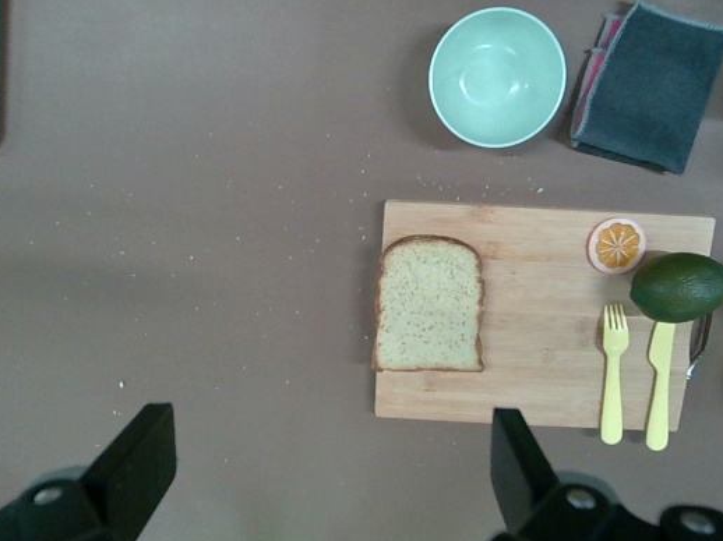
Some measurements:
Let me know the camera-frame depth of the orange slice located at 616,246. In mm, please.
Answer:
Roughly 534 mm.
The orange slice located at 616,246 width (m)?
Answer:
0.057 m
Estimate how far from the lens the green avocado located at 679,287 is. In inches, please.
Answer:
About 19.1 in.
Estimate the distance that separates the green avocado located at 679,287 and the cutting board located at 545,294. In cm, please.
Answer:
Roughly 12.1 cm in a straight line.
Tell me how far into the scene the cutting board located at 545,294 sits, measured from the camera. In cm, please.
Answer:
The depth is 55.0 cm.
